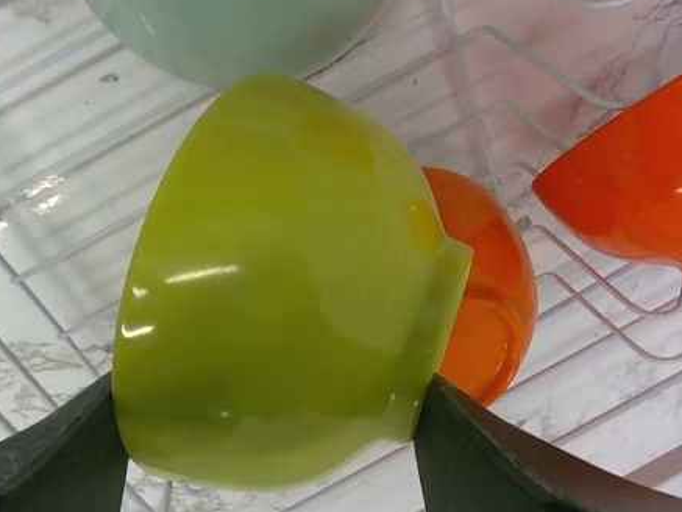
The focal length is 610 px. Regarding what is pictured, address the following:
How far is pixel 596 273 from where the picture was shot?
0.329 meters

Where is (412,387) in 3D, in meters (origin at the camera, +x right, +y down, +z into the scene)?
(0.016, 0.029, 0.135)

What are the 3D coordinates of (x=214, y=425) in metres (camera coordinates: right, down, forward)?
(-0.026, 0.034, 0.120)

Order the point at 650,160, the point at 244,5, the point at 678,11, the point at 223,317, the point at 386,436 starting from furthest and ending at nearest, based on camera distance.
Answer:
1. the point at 678,11
2. the point at 650,160
3. the point at 244,5
4. the point at 386,436
5. the point at 223,317

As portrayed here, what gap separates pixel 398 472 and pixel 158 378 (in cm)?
26.5

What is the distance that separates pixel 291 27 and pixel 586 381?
0.285 m

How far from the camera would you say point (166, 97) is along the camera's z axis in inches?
9.26

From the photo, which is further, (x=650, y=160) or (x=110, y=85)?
(x=110, y=85)

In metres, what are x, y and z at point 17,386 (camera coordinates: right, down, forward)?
(-0.146, 0.059, 0.259)

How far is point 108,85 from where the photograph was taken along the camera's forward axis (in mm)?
227

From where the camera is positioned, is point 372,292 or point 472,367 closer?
point 372,292

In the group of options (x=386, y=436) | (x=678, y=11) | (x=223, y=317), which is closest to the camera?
(x=223, y=317)

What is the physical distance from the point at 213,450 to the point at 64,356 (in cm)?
16.9

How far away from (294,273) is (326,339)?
15 mm

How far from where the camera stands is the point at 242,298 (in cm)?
11.7

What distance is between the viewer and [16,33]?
21.1 cm

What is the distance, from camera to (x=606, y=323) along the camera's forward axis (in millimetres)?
346

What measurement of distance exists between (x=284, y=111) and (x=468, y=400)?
7.2 centimetres

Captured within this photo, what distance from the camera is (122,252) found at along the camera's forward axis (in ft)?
0.826

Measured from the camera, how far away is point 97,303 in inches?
10.11

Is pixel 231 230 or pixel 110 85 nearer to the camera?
pixel 231 230

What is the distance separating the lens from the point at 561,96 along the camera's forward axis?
291mm

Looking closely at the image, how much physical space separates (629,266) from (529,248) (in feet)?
0.217
